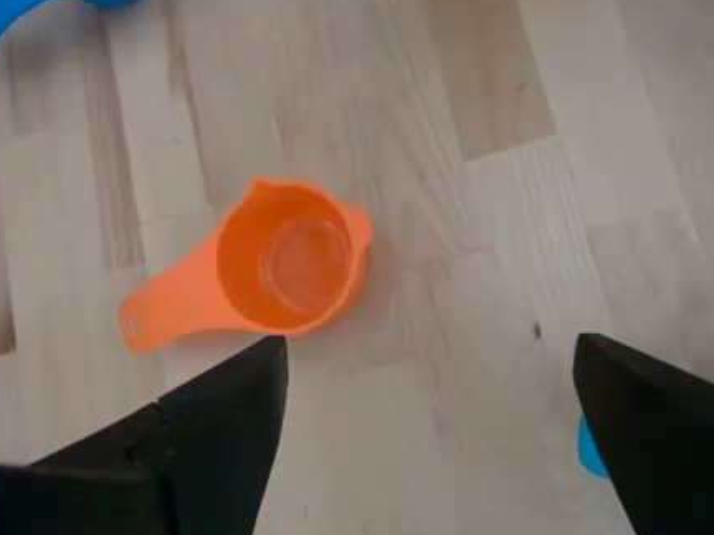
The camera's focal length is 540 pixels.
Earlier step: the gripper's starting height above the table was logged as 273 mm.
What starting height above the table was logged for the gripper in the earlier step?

The logged starting height was 273 mm.

How much distance separates the camera from point [293, 486], in inches?

Roughly 11 in.

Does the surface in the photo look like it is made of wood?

Yes, the surface looks like light wood.

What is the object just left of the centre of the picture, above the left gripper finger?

An orange measuring cup

Report the depth value at the orange cup near [280, 265]. I need it in inches.

Roughly 11 in from the viewpoint.

How far from the camera would you say point [693, 411] is, in inches?

It's 3 in away.

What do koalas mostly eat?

Eucalyptus leaves

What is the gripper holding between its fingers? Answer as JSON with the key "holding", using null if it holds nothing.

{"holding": null}

